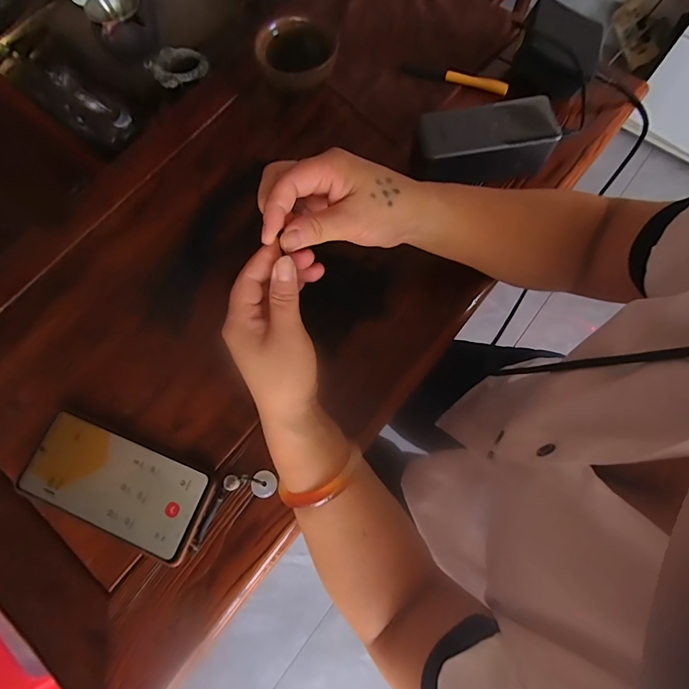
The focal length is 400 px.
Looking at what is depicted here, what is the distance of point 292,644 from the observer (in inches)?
38.59

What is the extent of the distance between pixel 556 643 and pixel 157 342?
379mm

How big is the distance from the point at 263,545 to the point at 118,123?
486 mm

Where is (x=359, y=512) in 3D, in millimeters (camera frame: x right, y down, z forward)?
(11, 124, 292)

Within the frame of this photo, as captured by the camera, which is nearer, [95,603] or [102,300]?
[95,603]

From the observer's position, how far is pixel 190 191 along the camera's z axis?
42.9 cm

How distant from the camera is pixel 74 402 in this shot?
0.357 meters

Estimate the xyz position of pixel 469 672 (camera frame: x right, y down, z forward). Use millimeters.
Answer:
(68, 177, 214)

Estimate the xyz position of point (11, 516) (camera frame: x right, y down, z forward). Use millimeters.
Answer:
(-287, 148, 341)

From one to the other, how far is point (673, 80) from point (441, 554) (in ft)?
4.521

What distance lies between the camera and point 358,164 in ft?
0.882

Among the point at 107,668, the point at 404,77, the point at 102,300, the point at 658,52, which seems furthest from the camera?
the point at 658,52

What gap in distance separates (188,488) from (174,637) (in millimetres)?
113

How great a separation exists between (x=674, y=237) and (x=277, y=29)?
1.358 ft

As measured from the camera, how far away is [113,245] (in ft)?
1.326

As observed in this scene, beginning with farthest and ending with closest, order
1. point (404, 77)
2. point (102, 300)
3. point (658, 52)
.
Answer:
point (658, 52)
point (404, 77)
point (102, 300)

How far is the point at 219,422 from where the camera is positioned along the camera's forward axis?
362mm

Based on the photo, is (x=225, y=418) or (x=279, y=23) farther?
(x=279, y=23)

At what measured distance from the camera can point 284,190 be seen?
258 millimetres

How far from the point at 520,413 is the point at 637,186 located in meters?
1.384

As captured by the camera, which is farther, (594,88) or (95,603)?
(594,88)

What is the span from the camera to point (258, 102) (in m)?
0.438

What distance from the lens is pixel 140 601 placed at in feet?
1.043
